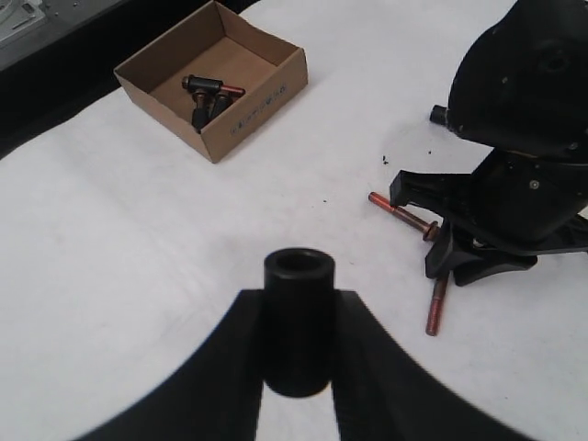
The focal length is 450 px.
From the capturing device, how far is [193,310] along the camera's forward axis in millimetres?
394

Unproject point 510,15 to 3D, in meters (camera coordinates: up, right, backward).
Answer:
(0.082, 0.096, -0.203)

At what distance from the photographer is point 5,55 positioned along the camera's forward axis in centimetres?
52.3

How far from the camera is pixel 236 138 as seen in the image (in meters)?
0.478

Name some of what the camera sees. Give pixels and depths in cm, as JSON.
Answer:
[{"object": "sleeve", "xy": [299, 340], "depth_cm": 10.5}]

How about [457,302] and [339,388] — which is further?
[457,302]

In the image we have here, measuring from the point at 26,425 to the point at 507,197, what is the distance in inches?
15.29

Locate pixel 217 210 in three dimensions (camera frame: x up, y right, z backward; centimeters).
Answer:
(-1.0, -7.6, -44.7)

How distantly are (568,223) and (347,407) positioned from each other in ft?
0.776

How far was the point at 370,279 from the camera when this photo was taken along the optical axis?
39.2 centimetres

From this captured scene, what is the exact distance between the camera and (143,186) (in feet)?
1.549

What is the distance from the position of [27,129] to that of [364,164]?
0.392 meters

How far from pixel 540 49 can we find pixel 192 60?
0.457 m

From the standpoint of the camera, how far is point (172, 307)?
0.398 m

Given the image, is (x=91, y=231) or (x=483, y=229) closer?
(x=483, y=229)

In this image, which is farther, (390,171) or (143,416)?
(390,171)

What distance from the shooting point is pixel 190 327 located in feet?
1.267

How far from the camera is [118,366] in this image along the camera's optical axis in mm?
375
